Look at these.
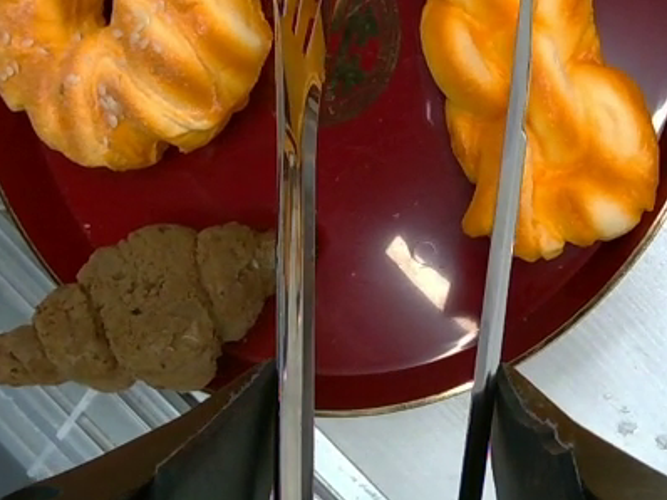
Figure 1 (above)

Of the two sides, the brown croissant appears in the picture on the left.
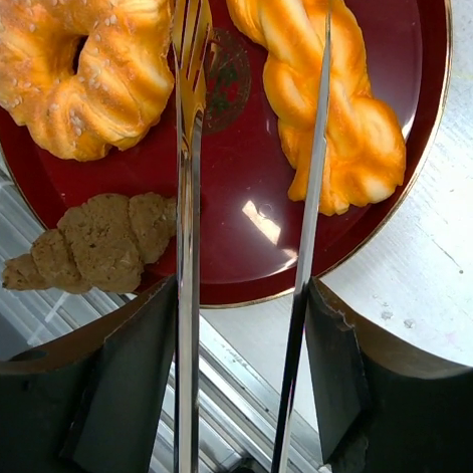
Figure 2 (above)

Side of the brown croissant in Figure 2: left.
